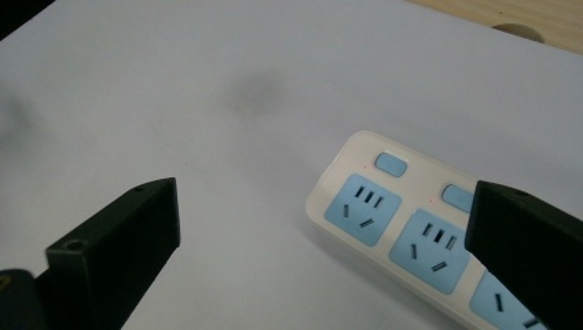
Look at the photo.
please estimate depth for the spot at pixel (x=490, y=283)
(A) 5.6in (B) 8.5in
A
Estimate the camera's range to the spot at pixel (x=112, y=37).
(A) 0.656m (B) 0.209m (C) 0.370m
C
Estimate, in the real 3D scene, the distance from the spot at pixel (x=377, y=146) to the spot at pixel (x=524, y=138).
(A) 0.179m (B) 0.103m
B
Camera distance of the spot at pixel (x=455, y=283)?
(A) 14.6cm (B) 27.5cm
A
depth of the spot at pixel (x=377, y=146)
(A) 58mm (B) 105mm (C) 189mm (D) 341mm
C
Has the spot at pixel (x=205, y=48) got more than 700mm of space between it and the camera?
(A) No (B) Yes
A
